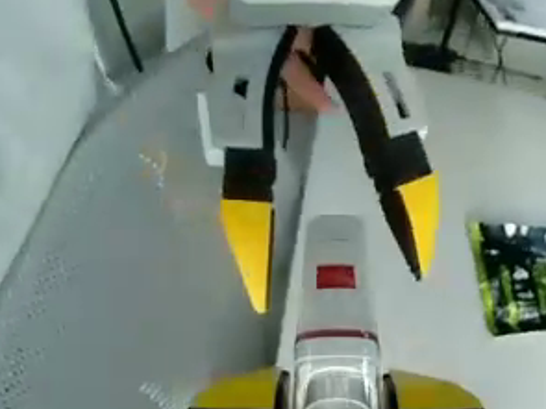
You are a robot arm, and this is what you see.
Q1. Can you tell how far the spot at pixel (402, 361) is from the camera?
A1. about 27.0 cm

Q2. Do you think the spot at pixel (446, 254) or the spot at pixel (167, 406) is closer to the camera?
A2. the spot at pixel (167, 406)

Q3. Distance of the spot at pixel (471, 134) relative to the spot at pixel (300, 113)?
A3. about 20.5 cm

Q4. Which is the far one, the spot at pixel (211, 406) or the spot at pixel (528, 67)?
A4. the spot at pixel (528, 67)

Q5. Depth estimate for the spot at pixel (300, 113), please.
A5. about 44.0 cm

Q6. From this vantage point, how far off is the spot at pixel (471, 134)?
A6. about 42.0 cm

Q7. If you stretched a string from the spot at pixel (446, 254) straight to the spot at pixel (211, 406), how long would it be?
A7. about 29.3 cm

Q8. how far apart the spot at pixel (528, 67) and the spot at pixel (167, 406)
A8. about 223.0 cm

